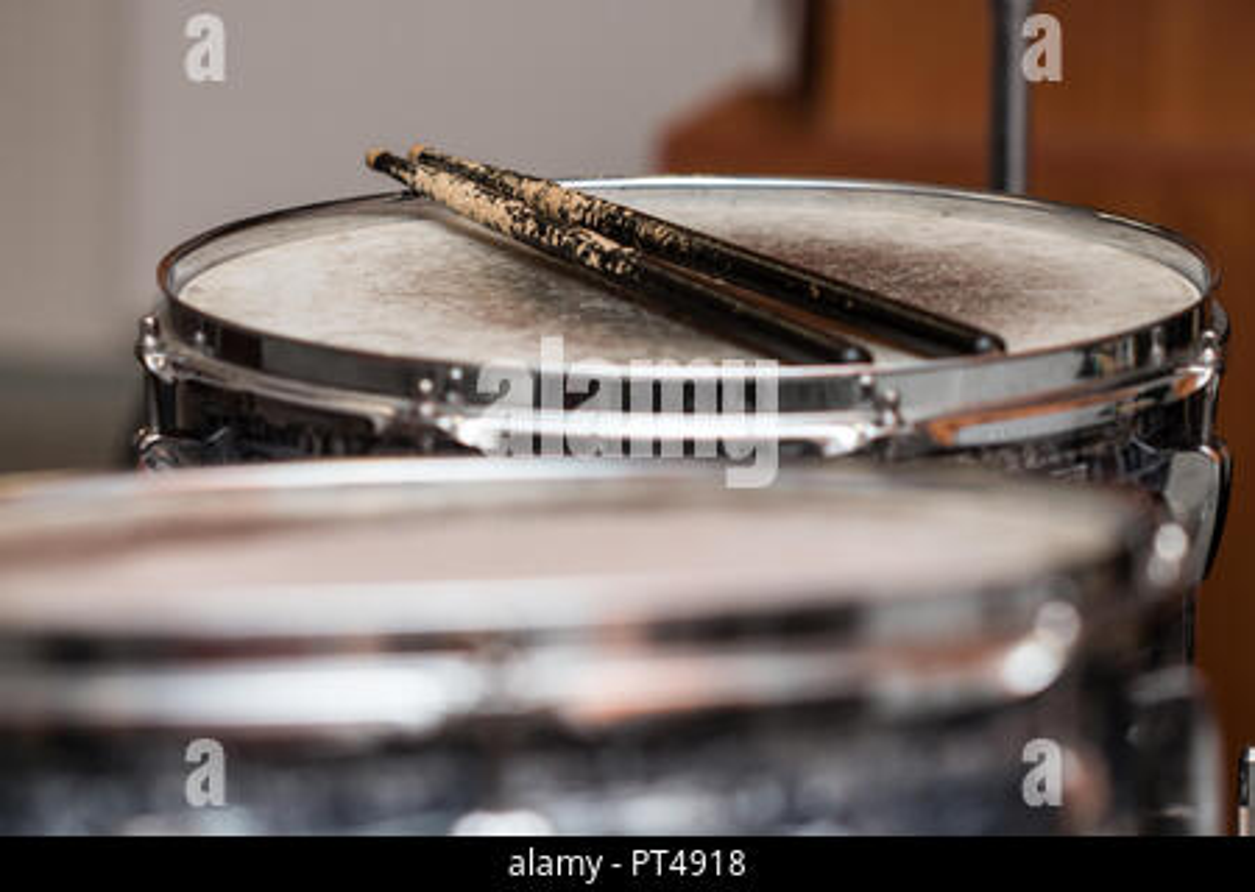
Given the spot at pixel x=48, y=692 and the drumstick at x=729, y=263, the farther one from the lens is the drumstick at x=729, y=263.
Relative to the camera, the pair of drumsticks sits at a depth of 111.1 cm.
The estimated depth of the snare drum at x=483, y=305 from the camera is 109.7 cm.
In this image, the depth of the spot at pixel x=974, y=689 is roughly 79.2 cm.
